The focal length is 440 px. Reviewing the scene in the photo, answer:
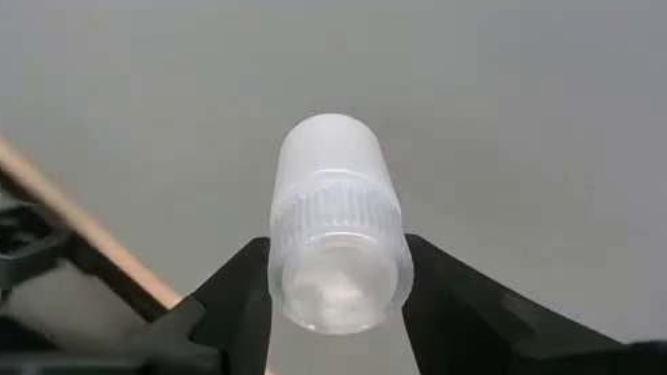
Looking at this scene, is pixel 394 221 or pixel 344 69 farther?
pixel 344 69

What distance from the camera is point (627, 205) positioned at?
0.557 feet

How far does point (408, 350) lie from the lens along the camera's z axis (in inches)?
8.70

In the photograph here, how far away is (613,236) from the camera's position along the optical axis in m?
0.17

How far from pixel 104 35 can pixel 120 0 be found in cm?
2.5

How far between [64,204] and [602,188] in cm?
32.4

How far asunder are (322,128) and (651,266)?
137 millimetres

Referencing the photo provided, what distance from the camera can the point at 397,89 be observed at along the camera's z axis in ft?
0.64

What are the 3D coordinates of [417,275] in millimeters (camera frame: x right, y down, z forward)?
(17, 18, 93)

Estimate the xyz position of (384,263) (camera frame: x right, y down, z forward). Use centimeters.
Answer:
(1.0, 1.5, 8.9)

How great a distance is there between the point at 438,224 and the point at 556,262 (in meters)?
0.05

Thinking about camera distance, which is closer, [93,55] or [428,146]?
[428,146]

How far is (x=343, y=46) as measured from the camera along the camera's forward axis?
20.1 cm

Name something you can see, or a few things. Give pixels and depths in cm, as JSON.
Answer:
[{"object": "white bottle", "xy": [335, 220], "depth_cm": 9.0}]

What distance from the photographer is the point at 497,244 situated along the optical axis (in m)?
0.19

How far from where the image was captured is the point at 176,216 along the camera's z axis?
26.5 cm

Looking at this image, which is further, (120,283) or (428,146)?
(120,283)

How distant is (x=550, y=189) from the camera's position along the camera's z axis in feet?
0.59
